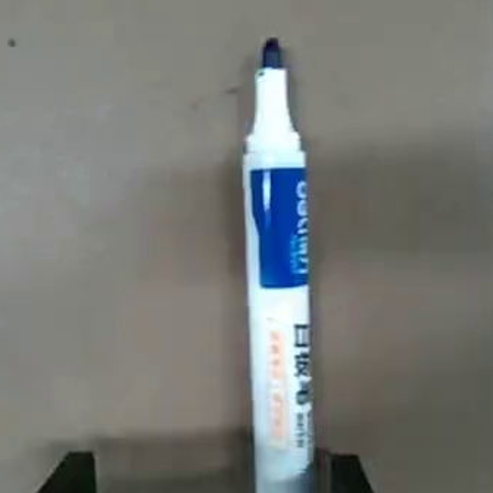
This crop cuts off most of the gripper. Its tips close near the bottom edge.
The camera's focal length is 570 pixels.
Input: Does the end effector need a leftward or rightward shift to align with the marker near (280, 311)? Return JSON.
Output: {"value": "right"}
